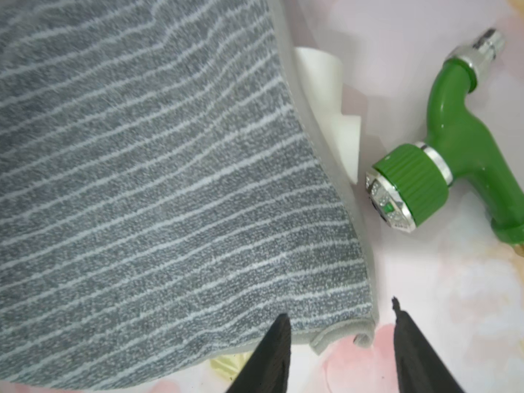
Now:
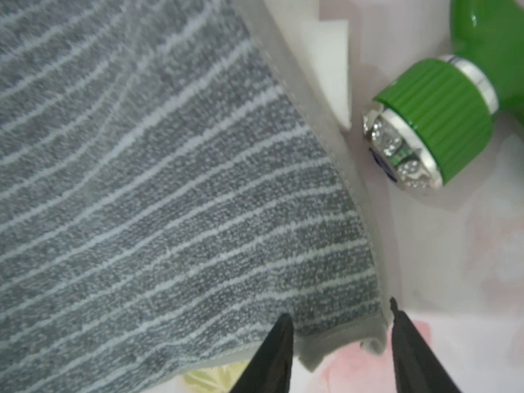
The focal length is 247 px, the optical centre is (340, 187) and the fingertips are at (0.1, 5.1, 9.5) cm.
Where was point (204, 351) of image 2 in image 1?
[233, 339]
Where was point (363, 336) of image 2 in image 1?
[357, 331]
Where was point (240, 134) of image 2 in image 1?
[285, 184]
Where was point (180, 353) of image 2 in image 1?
[215, 339]
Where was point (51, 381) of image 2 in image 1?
[113, 356]
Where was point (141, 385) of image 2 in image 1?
[182, 363]
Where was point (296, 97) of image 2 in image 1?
[326, 166]
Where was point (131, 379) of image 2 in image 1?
[176, 357]
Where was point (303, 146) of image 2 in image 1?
[326, 195]
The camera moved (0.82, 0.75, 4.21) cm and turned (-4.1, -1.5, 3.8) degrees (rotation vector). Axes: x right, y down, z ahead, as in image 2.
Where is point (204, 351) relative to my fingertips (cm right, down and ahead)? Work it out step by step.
Match in image 1: (233, 339)
Lens distortion: small
Corrected for the turn = (233, 339) rotated by (4.1, 1.5, -3.8) degrees = (254, 320)
Shift in x = 254 - 204 = 50 px
Pixels from centre = 254 - 340 = -86 px
Depth = (focal length × move right - pixels from centre × move ahead) / shift = (247 × 0.82 - (-86) × 4.21) / 50 = (202.54 - (-362.06)) / 50 = 564.6 / 50 = 11.3 cm
Right of the camera ≈ -6.2 cm
Down from the camera ≈ 7.0 cm
From the fingertips = (right, down, depth) - fingertips = (-6.2, 7.0, 11.3) - (0.1, 5.1, 9.5) = (-6.3, 1.9, 1.8) cm
If I closed now, would that point be between the fingertips? no
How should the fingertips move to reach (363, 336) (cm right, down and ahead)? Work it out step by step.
Match in image 1: (357, 331)
Lens distortion: small, but non-square pixels can throw off triangulation
Depth by eye ≈ 10.5 cm
Right of the camera ≈ 1.0 cm
Down from the camera ≈ 5.9 cm
From the fingertips = (right, down, depth) - fingertips = (1.0, 5.9, 10.5) - (0.1, 5.1, 9.5) = (0.9, 0.8, 1.0) cm
If I closed now, would that point be between the fingertips? maybe
